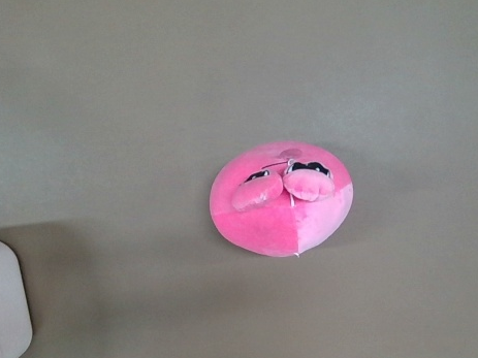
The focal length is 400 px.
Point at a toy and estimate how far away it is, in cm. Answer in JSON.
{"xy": [282, 209], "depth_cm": 44.8}
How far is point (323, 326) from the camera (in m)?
0.630
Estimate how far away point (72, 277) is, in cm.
62.5
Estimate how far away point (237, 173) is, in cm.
48.8
